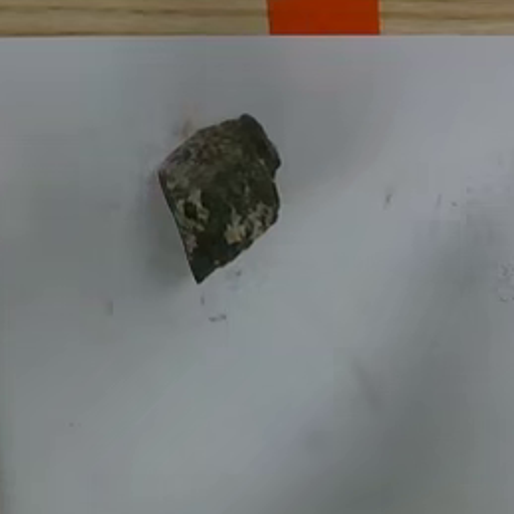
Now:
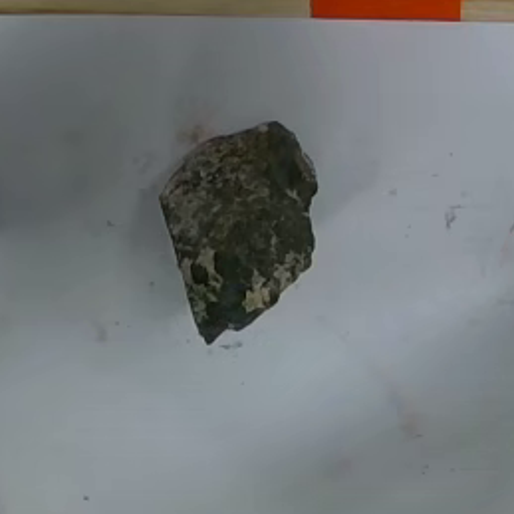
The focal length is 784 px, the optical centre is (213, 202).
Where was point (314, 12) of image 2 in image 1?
[272, 30]
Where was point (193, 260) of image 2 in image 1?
[185, 200]
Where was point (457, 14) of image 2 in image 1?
[377, 29]
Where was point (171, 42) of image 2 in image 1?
[166, 55]
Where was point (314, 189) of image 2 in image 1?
[278, 164]
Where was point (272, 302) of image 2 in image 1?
[248, 242]
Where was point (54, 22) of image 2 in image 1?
[78, 42]
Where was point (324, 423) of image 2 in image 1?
[298, 388]
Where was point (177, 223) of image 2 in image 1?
[172, 181]
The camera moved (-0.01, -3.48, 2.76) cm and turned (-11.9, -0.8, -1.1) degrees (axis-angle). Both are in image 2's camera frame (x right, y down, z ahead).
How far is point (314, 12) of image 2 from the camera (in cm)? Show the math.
In image 1: (272, 30)
Lens distortion: small
Without the rotation = (272, 30) rotated by (11.9, 0.8, 1.1) degrees = (293, -150)
Parallax in y = -150 − 12 = -162 px
Pixels from centre = -150 − 202 = -352 px
Depth = (focal length × move down − pixels from centre × move ahead) / parallax = (784 × (-3.48) − (-352) × 2.76) / (-162) = (-2728.32 − (-971.52)) / (-162) = -1756.8 / (-162) = 10.8 cm
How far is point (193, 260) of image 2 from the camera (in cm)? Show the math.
In image 1: (185, 200)
Lens distortion: small
Without the rotation = (185, 200) rotated by (11.9, 0.8, 1.1) degrees = (197, 34)
Parallax in y = 34 − 260 = -226 px
Pixels from centre = 34 − 202 = -168 px
Depth = (focal length × move down − pixels from centre × move ahead) / parallax = (784 × (-3.48) − (-168) × 2.76) / (-226) = (-2728.32 − (-463.68)) / (-226) = -2264.64 / (-226) = 10.0 cm
